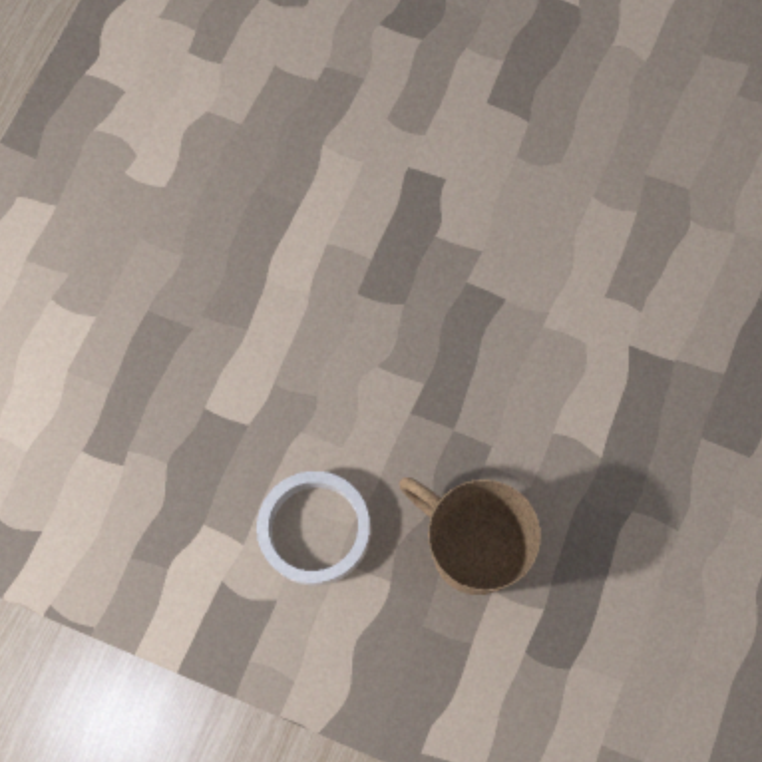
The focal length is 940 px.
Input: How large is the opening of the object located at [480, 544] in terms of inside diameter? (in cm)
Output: 8.4
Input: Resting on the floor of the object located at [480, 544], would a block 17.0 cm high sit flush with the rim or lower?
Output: No
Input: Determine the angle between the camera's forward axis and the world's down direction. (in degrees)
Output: 19
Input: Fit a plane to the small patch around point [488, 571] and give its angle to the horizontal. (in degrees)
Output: 0
